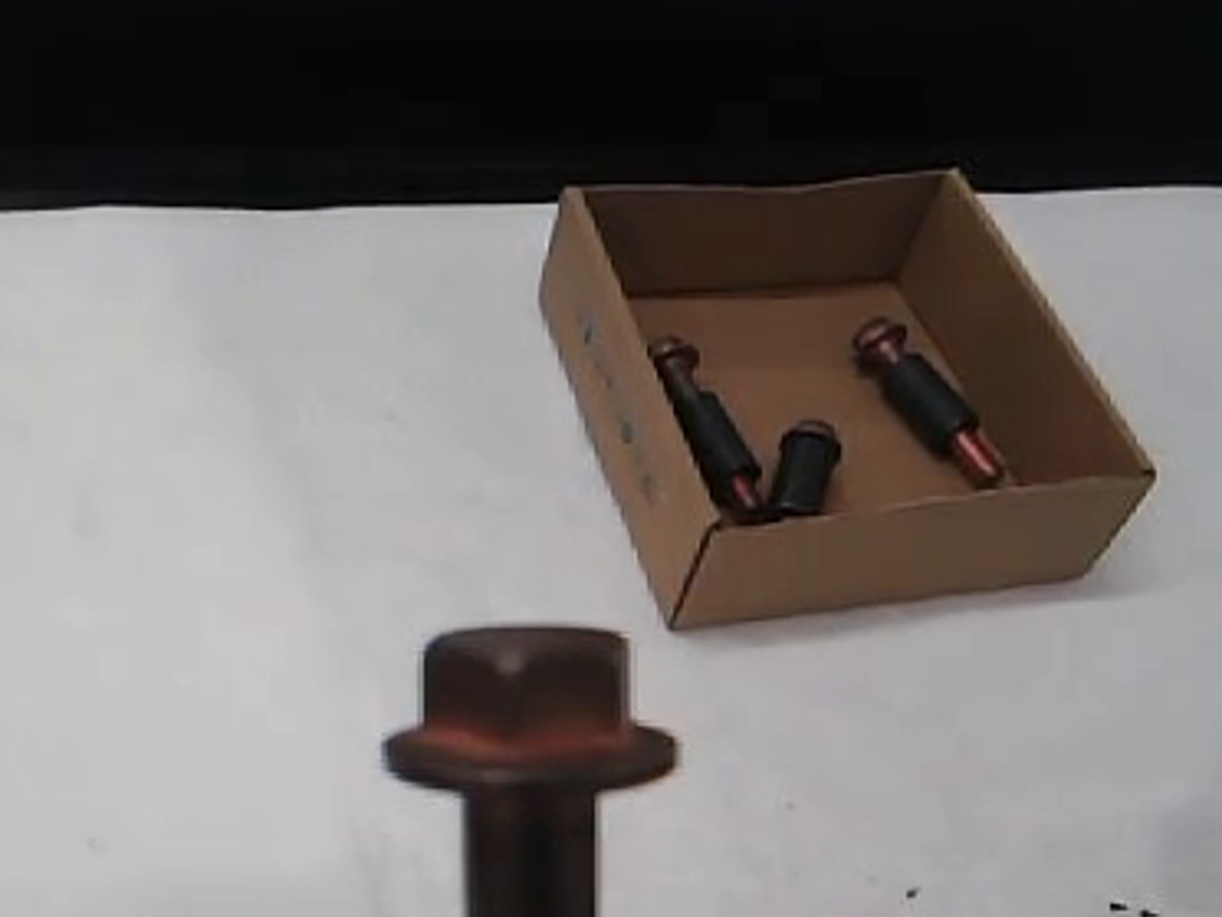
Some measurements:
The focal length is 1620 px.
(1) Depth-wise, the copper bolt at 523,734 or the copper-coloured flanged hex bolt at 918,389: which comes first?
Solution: the copper bolt
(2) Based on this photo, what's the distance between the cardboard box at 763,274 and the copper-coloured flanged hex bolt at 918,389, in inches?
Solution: approximately 2.9 inches
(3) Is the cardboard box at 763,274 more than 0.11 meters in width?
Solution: yep
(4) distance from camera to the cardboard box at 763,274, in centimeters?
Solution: approximately 58.2 centimeters
